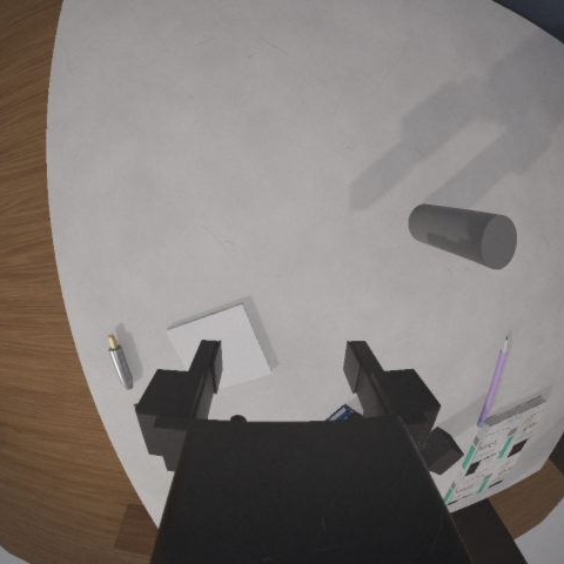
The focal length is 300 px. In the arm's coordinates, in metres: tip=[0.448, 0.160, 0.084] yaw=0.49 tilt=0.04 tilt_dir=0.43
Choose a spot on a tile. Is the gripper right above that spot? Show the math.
Tile: at (234, 338)
Going straight down, the gripper lands at: (275, 308)
Error right in the picture ≈ -0.029 m
Error up in the picture ≈ -0.022 m
Picture right, in the arm's axes = (cos(yaw), sin(yaw)) = (cos(0.49), sin(0.49)) = (0.882, 0.471)
Picture up, in the arm's axes = (-sin(yaw), cos(yaw)) = (-0.471, 0.882)
Move = error right × picture right + error up × picture up = -0.029 × (0.882, 0.471) + (-0.022) × (-0.471, 0.882) = (-0.015, -0.033) m
Target = tip + move = (0.448, 0.160) + (-0.015, -0.033) = (0.433, 0.127) m
Distance to move = √((-0.015)² + (-0.033)²) = 0.036 m
Lined up (within 0.02 m)? 0.036 ≥ 0.02, so no
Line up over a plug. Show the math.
Plug: at (120, 363)
Going straight down, the gripper lands at: (275, 308)
Error right in the picture ≈ -0.119 m
Error up in the picture ≈ -0.044 m
Picture right, in the arm's axes = (cos(yaw), sin(yaw)) = (cos(0.49), sin(0.49)) = (0.882, 0.471)
Picture up, in the arm's axes = (-sin(yaw), cos(yaw)) = (-0.471, 0.882)
Move = error right × picture right + error up × picture up = -0.119 × (0.882, 0.471) + (-0.044) × (-0.471, 0.882) = (-0.084, -0.095) m
Target = tip + move = (0.448, 0.160) + (-0.084, -0.095) = (0.364, 0.065) m
Distance to move = √((-0.084)² + (-0.095)²) = 0.127 m
Lined up to begin with (within 0.02 m)? 0.127 ≥ 0.02, so no
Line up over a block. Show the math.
Block: at (441, 451)
Going straight down, the gripper lands at: (275, 308)
Error right in the picture ≈ 0.167 m
Error up in the picture ≈ -0.147 m
Picture right, in the arm's axes = (cos(yaw), sin(yaw)) = (cos(0.49), sin(0.49)) = (0.882, 0.471)
Picture up, in the arm's axes = (-sin(yaw), cos(yaw)) = (-0.471, 0.882)
Move = error right × picture right + error up × picture up = 0.167 × (0.882, 0.471) + (-0.147) × (-0.471, 0.882) = (0.217, -0.051) m
Target = tip + move = (0.448, 0.160) + (0.217, -0.051) = (0.665, 0.109) m
Distance to move = √(0.217² + (-0.051)²) = 0.223 m
Lined up to begin with (within 0.02 m)? 0.223 ≥ 0.02, so no
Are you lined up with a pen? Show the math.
Pen: at (494, 383)
Going straight down, the gripper lands at: (275, 308)
Error right in the picture ≈ 0.230 m
Error up in the picture ≈ -0.089 m
Picture right, in the arm's axes = (cos(yaw), sin(yaw)) = (cos(0.49), sin(0.49)) = (0.882, 0.471)
Picture up, in the arm's axes = (-sin(yaw), cos(yaw)) = (-0.471, 0.882)
Move = error right × picture right + error up × picture up = 0.230 × (0.882, 0.471) + (-0.089) × (-0.471, 0.882) = (0.245, 0.030) m
Target = tip + move = (0.448, 0.160) + (0.245, 0.030) = (0.693, 0.190) m
Distance to move = √(0.245² + 0.030²) = 0.247 m
Lined up (within 0.02 m)? 0.247 ≥ 0.02, so no
